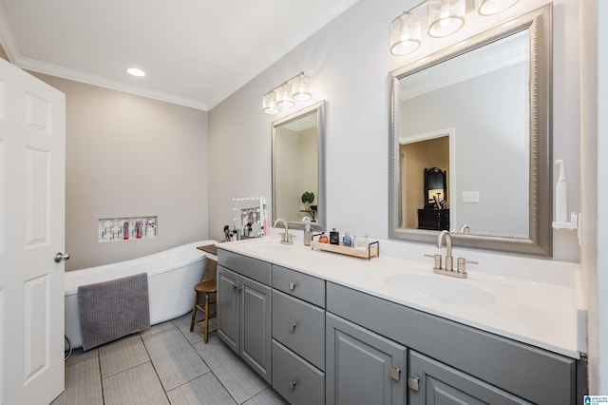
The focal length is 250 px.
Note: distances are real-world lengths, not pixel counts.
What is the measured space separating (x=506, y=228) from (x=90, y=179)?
148 inches

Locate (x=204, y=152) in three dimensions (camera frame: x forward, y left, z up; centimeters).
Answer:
(371, 147, 74)

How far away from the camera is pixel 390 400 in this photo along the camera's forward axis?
990 mm

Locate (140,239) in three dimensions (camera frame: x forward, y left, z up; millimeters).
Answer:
(3164, 2065, -461)

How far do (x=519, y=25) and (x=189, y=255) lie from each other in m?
3.65

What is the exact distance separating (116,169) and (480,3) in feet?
11.8

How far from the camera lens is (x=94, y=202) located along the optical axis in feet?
9.39

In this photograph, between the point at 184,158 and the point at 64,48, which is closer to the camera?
the point at 64,48

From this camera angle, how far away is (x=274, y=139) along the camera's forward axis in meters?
2.46

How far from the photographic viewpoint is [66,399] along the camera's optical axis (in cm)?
162

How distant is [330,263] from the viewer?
1489 mm

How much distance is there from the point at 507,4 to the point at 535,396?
148 centimetres

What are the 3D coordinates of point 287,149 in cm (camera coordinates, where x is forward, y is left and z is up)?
(232, 15, 49)

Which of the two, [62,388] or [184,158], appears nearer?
[62,388]

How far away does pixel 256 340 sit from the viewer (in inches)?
66.6

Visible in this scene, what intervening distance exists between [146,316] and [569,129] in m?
3.23

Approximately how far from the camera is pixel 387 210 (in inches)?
62.0

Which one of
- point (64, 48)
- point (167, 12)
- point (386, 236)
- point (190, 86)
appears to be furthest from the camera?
point (190, 86)

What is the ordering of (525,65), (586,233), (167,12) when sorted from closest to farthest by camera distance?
(586,233) → (525,65) → (167,12)

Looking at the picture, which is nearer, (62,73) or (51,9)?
(51,9)

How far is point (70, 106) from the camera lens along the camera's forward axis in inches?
107

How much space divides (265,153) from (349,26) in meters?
1.32

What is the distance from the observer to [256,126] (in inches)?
107
